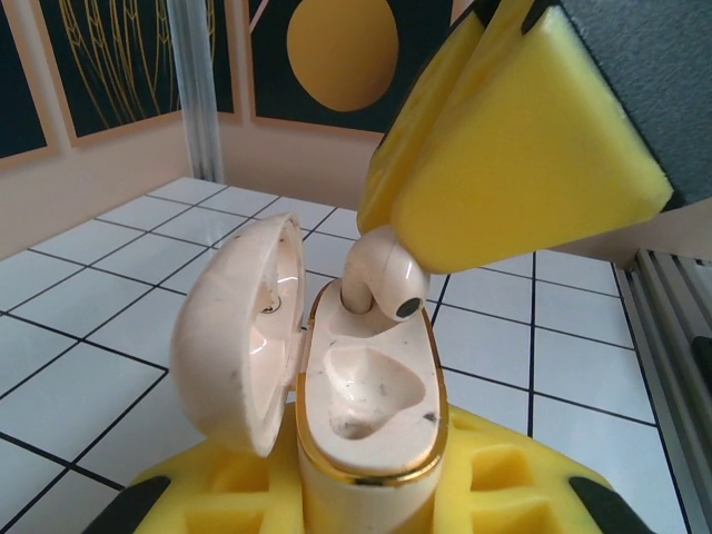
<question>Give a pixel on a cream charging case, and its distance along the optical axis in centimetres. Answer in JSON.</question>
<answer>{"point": [373, 406], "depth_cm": 6.8}</answer>
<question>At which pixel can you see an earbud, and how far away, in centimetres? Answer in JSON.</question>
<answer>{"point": [384, 278], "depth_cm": 7.7}</answer>
